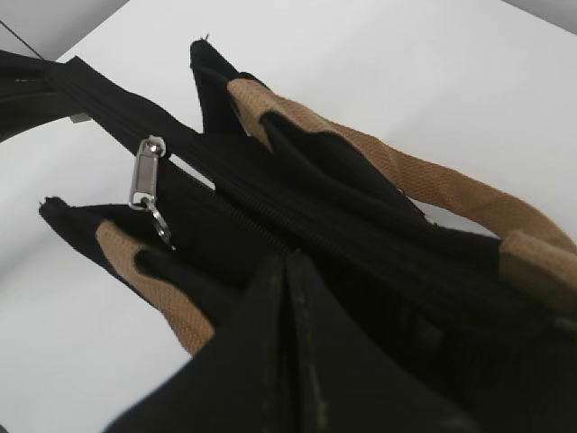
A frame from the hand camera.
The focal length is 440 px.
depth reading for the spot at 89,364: 351 millimeters
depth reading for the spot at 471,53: 340 millimeters
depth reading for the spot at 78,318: 375 millimeters
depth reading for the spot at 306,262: 112 millimeters
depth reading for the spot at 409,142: 329 millimeters
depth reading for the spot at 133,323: 351 millimeters
